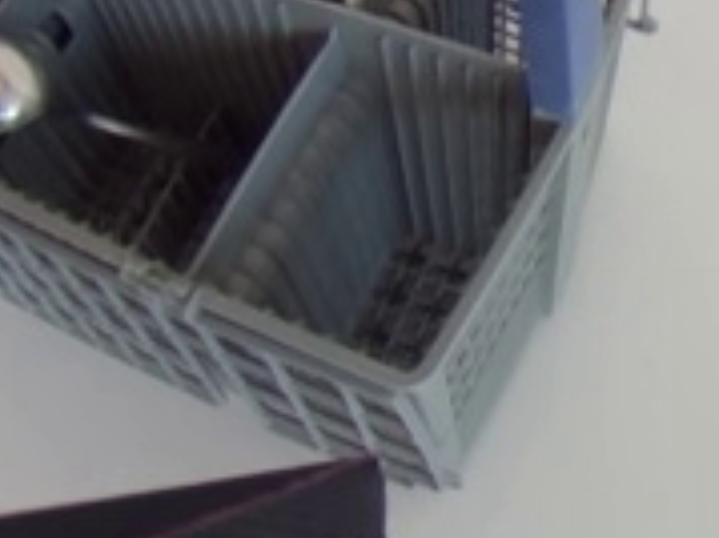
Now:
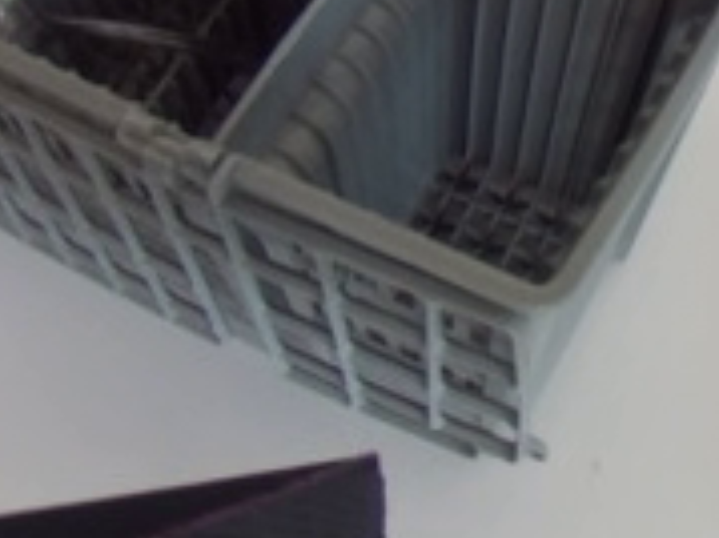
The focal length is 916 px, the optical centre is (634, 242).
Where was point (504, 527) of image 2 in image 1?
out of view
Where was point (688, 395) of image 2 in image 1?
out of view
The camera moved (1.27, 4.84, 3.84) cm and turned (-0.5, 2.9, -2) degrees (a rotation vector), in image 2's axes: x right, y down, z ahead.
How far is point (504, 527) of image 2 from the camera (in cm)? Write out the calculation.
Match in image 1: out of view, so can't triangulate
Depth ≈ 21.5 cm
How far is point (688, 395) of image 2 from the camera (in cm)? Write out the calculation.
Match in image 1: out of view, so can't triangulate
Depth ≈ 23.9 cm
